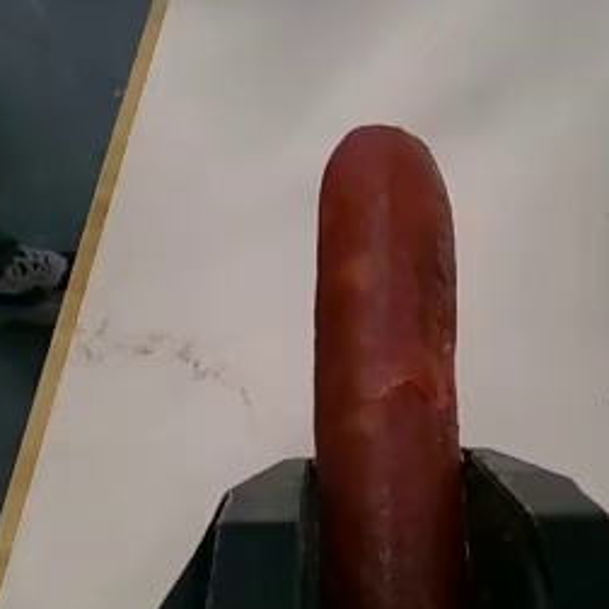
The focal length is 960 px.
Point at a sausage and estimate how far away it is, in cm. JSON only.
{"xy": [390, 455], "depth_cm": 8.8}
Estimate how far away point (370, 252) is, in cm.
9.7
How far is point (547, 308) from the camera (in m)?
0.244
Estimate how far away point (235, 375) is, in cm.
24.1
